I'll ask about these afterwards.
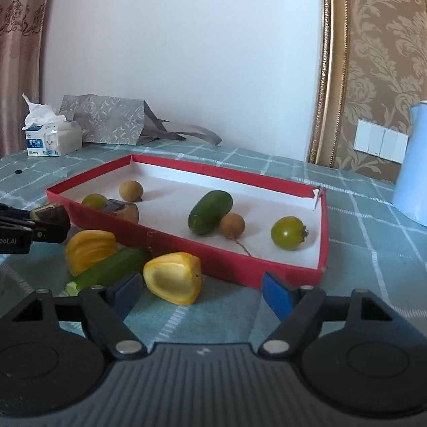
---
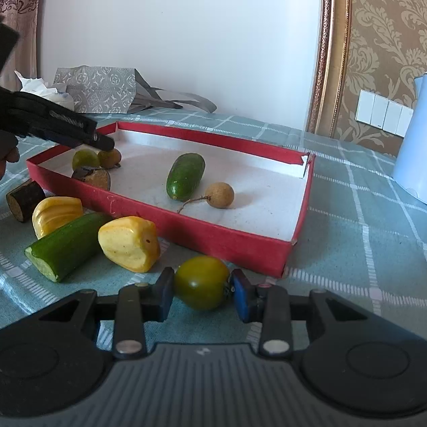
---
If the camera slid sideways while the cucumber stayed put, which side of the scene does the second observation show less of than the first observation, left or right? left
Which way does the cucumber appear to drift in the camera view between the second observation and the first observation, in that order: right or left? right
